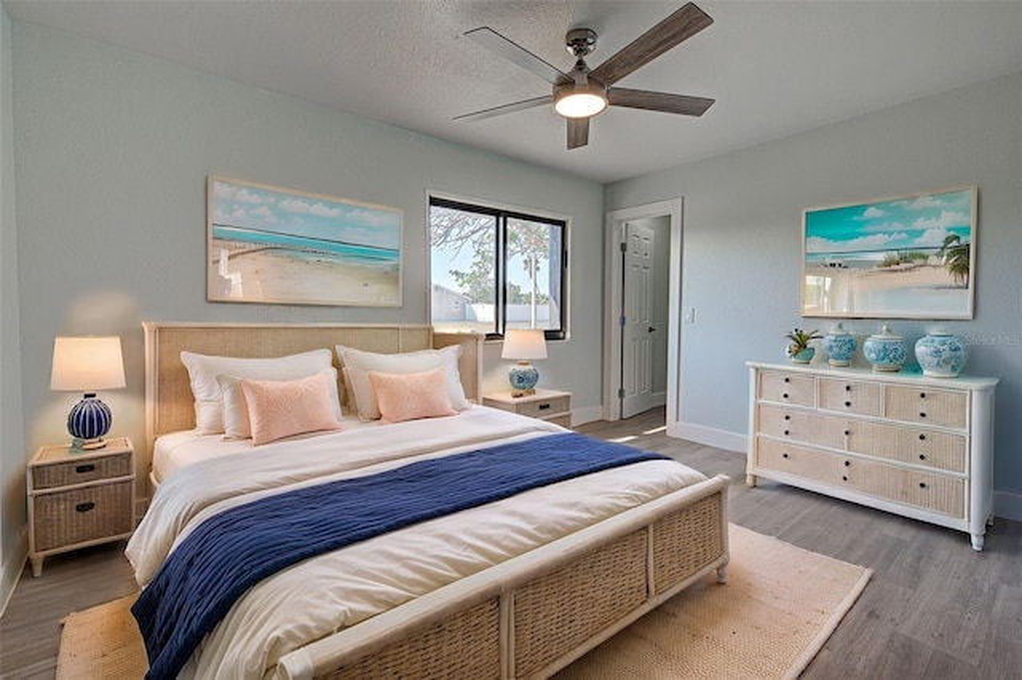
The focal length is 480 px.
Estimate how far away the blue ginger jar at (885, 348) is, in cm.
298.0
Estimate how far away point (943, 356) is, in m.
2.77
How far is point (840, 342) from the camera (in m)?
3.29
